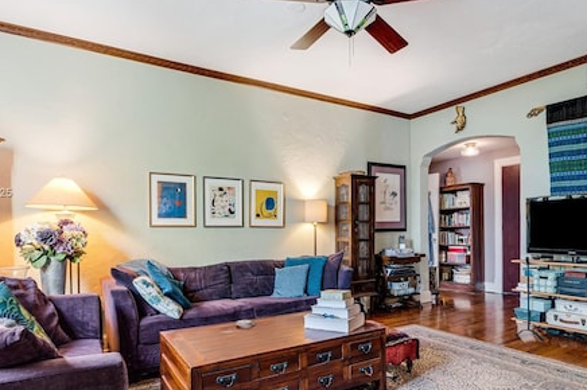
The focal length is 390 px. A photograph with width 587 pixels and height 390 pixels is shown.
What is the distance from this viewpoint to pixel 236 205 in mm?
4464

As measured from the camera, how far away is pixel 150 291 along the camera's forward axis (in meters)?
2.99

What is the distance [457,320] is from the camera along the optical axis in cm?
471

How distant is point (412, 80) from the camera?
15.5ft

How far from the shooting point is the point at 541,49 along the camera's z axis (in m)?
4.04

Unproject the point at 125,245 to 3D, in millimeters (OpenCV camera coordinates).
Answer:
(-1648, 495, 3742)

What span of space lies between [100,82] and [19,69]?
655mm

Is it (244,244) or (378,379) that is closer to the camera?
(378,379)

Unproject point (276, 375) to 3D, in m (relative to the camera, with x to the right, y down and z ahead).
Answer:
(-0.10, 0.99, 2.15)

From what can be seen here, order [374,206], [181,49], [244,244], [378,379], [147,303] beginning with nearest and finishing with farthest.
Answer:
[378,379] → [147,303] → [181,49] → [244,244] → [374,206]

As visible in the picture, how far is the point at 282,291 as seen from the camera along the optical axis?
13.2 ft

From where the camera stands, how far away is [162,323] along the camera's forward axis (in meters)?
2.97

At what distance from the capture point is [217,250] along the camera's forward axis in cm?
431

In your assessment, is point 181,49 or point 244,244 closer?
point 181,49

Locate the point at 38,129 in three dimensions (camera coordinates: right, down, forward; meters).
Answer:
(-2.28, -0.58, 3.35)

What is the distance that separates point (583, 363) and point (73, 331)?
3885mm

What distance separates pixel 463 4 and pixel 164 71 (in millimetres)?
2823

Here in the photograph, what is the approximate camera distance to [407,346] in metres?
2.85

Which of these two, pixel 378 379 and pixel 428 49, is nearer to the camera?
pixel 378 379

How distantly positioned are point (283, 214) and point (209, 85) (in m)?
1.76

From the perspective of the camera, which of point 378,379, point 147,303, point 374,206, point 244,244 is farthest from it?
point 374,206

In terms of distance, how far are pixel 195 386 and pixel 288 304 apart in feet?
6.23

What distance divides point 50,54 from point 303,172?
3005mm
